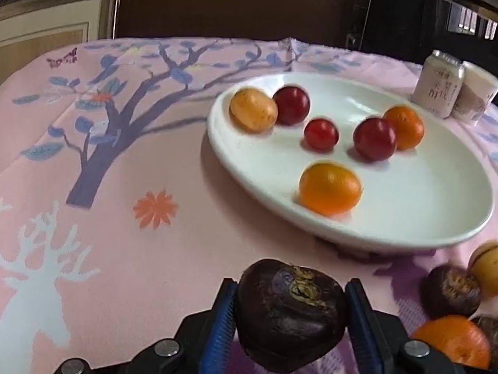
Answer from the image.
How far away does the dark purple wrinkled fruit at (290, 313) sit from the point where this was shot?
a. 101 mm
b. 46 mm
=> a
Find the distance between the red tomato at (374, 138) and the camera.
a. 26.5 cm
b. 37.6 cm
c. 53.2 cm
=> a
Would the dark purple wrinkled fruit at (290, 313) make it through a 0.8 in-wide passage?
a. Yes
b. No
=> b
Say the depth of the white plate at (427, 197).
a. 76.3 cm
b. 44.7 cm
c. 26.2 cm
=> c
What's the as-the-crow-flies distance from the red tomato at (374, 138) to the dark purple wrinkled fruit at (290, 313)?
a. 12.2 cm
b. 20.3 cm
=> b
